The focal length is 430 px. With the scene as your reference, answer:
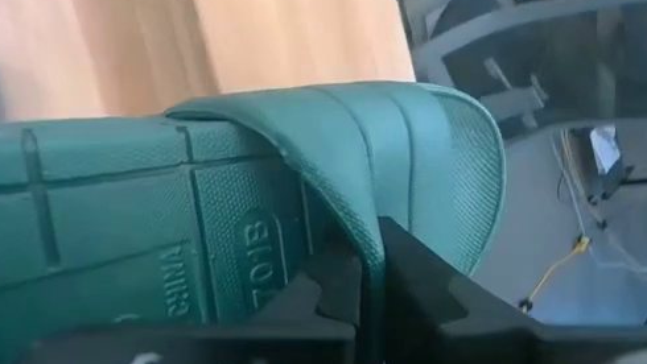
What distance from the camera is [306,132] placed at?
0.306 feet

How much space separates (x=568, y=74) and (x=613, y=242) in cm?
267.1

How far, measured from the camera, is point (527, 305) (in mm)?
2417

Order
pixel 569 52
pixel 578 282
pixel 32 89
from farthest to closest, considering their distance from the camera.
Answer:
pixel 578 282, pixel 569 52, pixel 32 89

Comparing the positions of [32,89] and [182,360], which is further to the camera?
[32,89]

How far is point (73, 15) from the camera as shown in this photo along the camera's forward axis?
35.7cm

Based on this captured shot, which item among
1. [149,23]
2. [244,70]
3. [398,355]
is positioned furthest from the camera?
[149,23]

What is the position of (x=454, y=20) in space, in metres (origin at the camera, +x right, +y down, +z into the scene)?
(0.410, -0.505, 1.334)

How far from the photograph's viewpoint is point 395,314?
7.7 cm

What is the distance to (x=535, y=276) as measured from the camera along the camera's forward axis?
8.180 ft

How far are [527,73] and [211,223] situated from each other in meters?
1.40

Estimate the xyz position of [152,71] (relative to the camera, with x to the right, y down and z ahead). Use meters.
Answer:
(-0.159, -0.103, 0.398)

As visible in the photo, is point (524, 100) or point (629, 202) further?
point (629, 202)

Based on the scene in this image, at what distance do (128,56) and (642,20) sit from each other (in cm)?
115.3

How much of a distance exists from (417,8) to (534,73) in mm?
429

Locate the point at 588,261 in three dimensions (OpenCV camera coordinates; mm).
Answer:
(1845, 556, 2979)

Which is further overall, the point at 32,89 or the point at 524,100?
the point at 524,100

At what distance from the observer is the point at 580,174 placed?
298.6 centimetres

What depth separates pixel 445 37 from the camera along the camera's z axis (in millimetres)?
1295

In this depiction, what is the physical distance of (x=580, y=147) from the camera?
3015mm

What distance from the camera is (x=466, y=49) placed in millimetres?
1298

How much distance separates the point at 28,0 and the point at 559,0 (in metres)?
1.16

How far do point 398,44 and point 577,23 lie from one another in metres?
0.96
